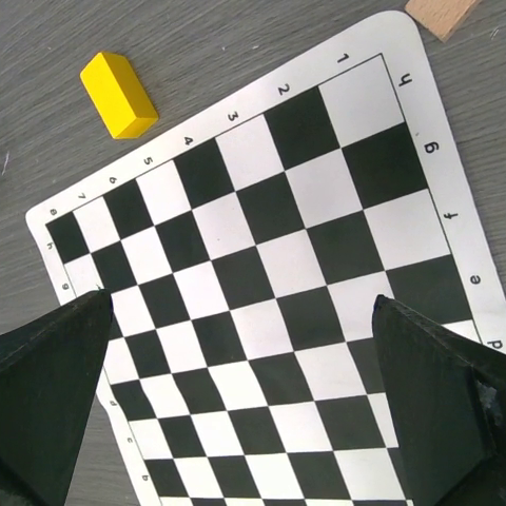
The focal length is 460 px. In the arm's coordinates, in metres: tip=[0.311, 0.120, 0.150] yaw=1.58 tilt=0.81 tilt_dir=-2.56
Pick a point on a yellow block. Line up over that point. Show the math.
Yellow block: at (113, 86)
Going straight down, the gripper lands at: (358, 239)
Error right in the picture ≈ -0.155 m
Error up in the picture ≈ 0.089 m
Picture right, in the arm's axes = (cos(yaw), sin(yaw)) = (cos(1.58), sin(1.58)) = (-0.009, 1.000)
Picture up, in the arm's axes = (-sin(yaw), cos(yaw)) = (-1.000, -0.009)
Move = error right · picture right + error up · picture up = -0.155 · (-0.009, 1.000) + 0.089 · (-1.000, -0.009) = (-0.088, -0.156) m
Target = tip + move = (0.311, 0.120) + (-0.088, -0.156) = (0.223, -0.036) m
Distance to move = √((-0.088)² + (-0.156)²) = 0.179 m
Lined up before the move (within 0.02 m)? 0.179 ≥ 0.02, so no
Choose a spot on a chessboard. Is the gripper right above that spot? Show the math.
Chessboard: at (287, 210)
Going straight down, the gripper lands at: (358, 239)
Error right in the picture ≈ -0.044 m
Error up in the picture ≈ 0.013 m
Picture right, in the arm's axes = (cos(yaw), sin(yaw)) = (cos(1.58), sin(1.58)) = (-0.009, 1.000)
Picture up, in the arm's axes = (-sin(yaw), cos(yaw)) = (-1.000, -0.009)
Move = error right · picture right + error up · picture up = -0.044 · (-0.009, 1.000) + 0.013 · (-1.000, -0.009) = (-0.013, -0.044) m
Target = tip + move = (0.311, 0.120) + (-0.013, -0.044) = (0.298, 0.076) m
Distance to move = √((-0.013)² + (-0.044)²) = 0.046 m
Lined up (within 0.02 m)? 0.046 ≥ 0.02, so no
